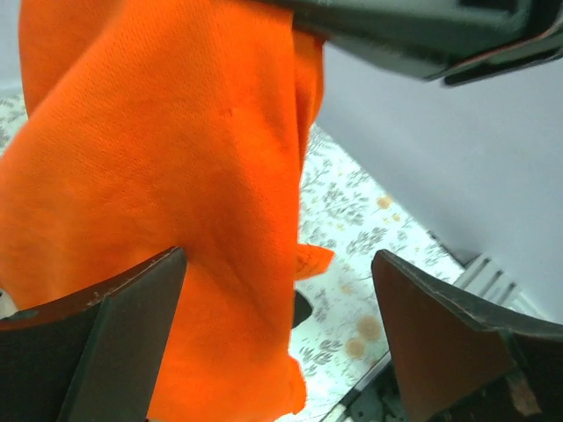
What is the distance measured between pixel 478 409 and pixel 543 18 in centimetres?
9.4

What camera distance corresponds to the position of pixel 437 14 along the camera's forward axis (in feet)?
0.284

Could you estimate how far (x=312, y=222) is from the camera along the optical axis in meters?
0.597

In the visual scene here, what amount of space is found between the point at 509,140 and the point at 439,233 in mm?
215

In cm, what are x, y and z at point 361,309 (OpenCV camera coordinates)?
(12.1, 14.4, 52.5)

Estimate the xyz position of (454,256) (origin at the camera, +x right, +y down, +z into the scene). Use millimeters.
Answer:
(327, 78, 651)

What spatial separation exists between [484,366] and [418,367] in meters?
0.036

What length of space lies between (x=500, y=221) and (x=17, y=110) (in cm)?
86.2

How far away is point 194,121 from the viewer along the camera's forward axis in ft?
0.360

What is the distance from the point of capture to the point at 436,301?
0.298ft

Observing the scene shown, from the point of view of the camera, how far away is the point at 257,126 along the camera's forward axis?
4.31 inches

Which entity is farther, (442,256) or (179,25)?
(442,256)

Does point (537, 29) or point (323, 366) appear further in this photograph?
point (323, 366)

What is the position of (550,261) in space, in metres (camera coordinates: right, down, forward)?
(0.458, 0.079, 0.580)

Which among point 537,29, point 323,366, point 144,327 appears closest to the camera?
point 537,29

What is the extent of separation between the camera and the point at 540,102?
0.480 m

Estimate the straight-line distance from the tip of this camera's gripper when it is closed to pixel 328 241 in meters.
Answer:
0.441

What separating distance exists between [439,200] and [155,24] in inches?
26.04

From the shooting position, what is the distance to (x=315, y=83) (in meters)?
0.112

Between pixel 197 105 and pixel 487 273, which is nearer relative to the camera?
pixel 197 105

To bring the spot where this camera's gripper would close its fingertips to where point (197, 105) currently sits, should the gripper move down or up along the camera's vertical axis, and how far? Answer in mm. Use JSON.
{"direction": "up", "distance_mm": 53}

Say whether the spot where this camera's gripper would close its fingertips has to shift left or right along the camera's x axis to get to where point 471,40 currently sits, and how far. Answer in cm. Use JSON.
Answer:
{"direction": "right", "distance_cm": 5.7}

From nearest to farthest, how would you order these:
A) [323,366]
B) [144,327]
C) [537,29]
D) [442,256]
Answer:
[537,29]
[144,327]
[323,366]
[442,256]

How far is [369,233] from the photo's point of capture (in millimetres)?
614

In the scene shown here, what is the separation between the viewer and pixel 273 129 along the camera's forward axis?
11.1 centimetres

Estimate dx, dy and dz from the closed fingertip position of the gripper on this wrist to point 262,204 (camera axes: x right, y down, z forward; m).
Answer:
(-0.003, -0.022, -0.034)

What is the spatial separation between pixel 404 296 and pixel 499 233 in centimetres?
61.6
